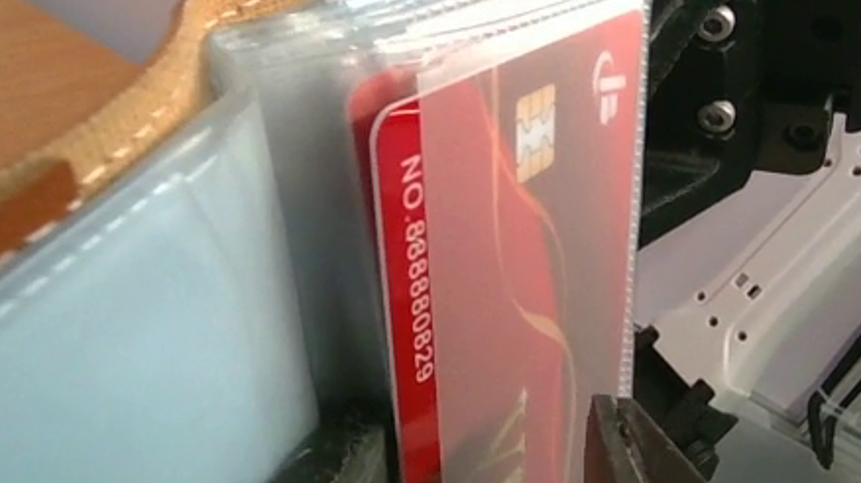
The horizontal and vertical correction to target the holder at 79,370 is 30 mm to the left and 35 mm up.
To face the red card at 512,291 head-on, the hand should translate 3 mm to the right and 17 mm up.
Along the tool axis, the red card at 512,291 sits beyond the tool tip by 8 mm.
